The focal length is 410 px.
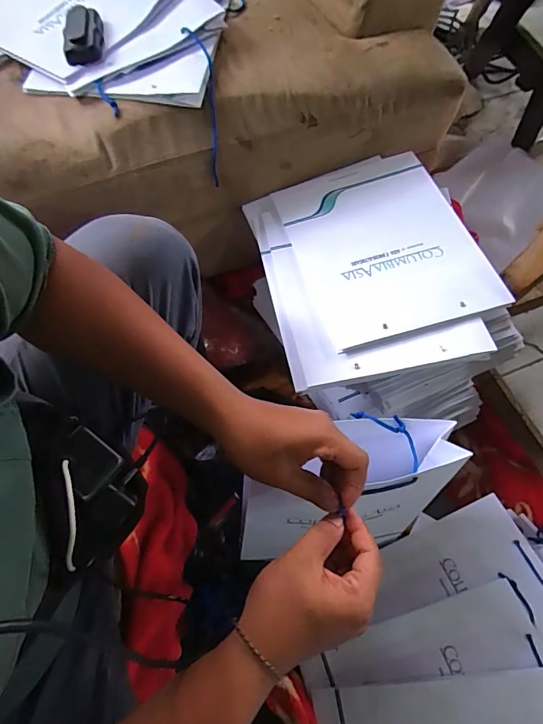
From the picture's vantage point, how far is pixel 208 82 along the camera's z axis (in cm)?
59.2

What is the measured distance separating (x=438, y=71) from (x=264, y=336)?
1.760 feet

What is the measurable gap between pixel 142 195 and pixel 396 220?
0.399m

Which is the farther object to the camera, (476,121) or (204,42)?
(476,121)

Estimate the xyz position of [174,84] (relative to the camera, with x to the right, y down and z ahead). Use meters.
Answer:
(-0.138, -0.395, 0.583)

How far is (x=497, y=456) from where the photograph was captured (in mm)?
775

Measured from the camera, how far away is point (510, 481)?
2.482ft

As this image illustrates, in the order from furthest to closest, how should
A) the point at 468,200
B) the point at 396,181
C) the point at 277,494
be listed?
the point at 468,200 > the point at 396,181 > the point at 277,494

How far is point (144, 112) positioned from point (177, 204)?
5.23 inches

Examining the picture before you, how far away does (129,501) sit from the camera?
383 millimetres

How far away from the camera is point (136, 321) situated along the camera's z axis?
1.200ft

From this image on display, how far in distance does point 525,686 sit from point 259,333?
2.219ft

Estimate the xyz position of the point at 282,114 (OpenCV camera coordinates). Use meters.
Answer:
(0.017, -0.376, 0.623)

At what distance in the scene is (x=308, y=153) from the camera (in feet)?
2.217

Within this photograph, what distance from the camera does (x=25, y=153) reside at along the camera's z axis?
54.8 centimetres

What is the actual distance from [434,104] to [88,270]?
2.136 feet

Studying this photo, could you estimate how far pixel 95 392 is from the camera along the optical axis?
0.473 metres

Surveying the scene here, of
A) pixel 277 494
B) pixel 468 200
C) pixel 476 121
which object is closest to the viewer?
pixel 277 494

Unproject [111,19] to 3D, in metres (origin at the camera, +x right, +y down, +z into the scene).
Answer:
(-0.246, -0.526, 0.631)

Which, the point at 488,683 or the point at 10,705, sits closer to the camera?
the point at 10,705

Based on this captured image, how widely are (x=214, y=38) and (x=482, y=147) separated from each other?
82.3 cm

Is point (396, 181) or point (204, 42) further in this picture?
point (396, 181)

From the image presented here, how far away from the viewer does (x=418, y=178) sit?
0.689 meters
